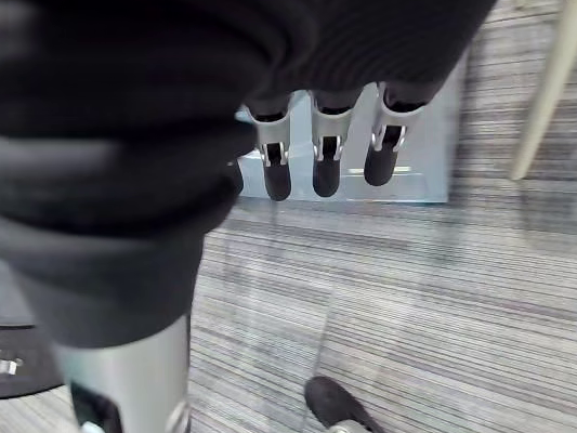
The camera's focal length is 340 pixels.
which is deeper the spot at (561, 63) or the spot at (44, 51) The spot at (561, 63) is further.
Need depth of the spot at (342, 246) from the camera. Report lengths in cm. Approximately 53 cm.
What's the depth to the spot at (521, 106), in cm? Maybe 51 cm.
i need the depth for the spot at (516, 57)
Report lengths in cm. The spot at (516, 57) sits about 53 cm away.
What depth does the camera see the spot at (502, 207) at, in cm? It's roughly 47 cm from the lens.
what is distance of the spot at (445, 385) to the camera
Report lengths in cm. About 42 cm.
